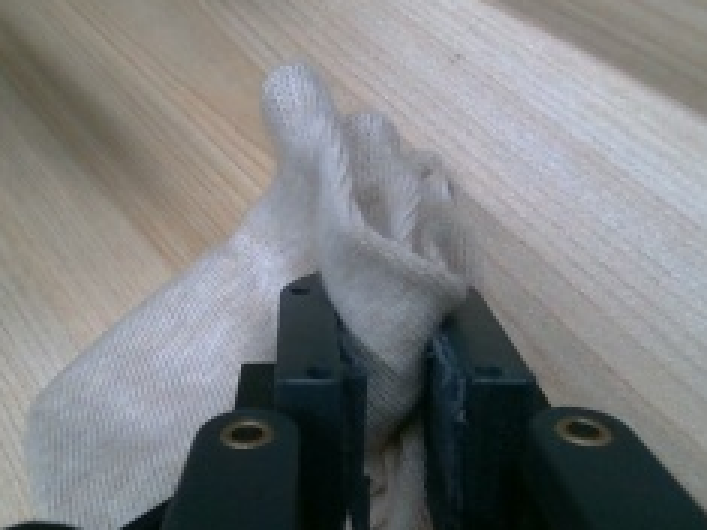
(1) How far does the camera sit from the spot at pixel [182, 85]?
Solution: About 16.3cm.
(2) Estimate the real-world distance between the spot at pixel [353, 106] and the spot at pixel [182, 85].
Solution: About 4.7cm.
(3) Tell me the depth offset from the spot at pixel [594, 335] to the spot at pixel [606, 43].
Solution: About 2.1cm.
(4) What's the camera depth reading for the spot at pixel [353, 106]?
Solution: About 14.7cm.
(5) what is distance of the spot at pixel [272, 275] to the camera
Solution: About 9.2cm.
